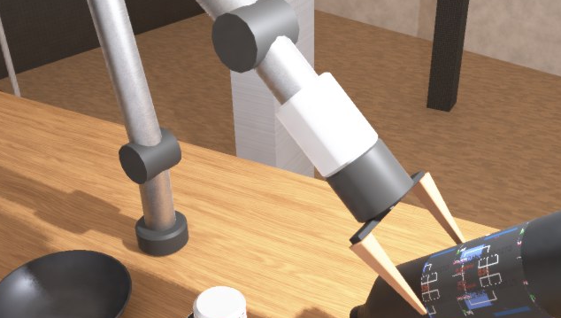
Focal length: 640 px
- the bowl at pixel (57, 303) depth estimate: 82 centimeters.
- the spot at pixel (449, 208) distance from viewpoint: 223 centimeters.
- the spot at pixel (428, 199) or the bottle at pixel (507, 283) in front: The bottle at pixel (507, 283).
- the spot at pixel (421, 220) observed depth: 96 centimeters.
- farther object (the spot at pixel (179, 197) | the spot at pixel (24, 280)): The spot at pixel (179, 197).
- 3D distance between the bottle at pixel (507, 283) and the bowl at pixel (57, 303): 57 centimeters.
